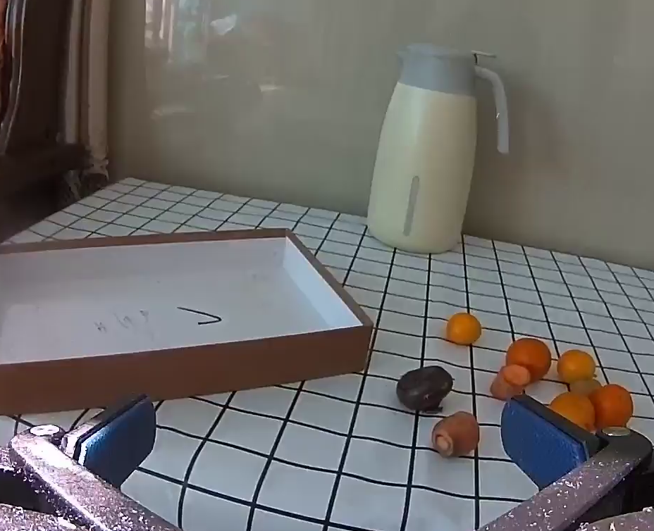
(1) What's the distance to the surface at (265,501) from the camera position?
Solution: 0.301 metres.
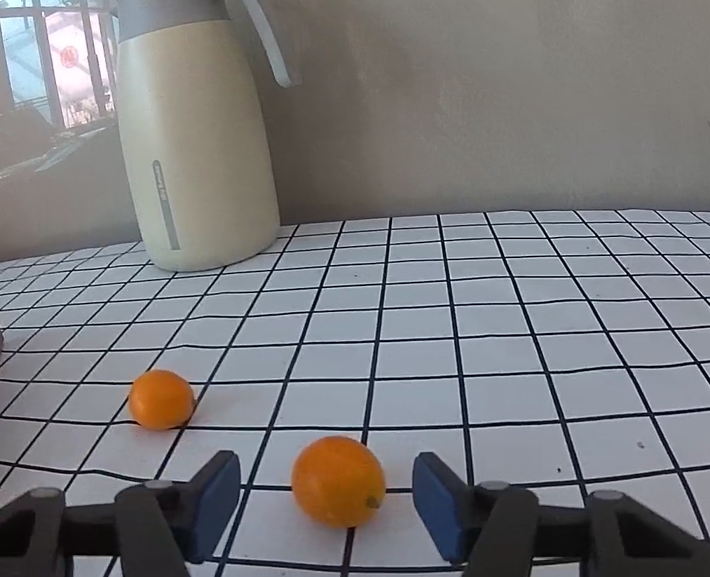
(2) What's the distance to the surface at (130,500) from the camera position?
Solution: 0.080 metres.
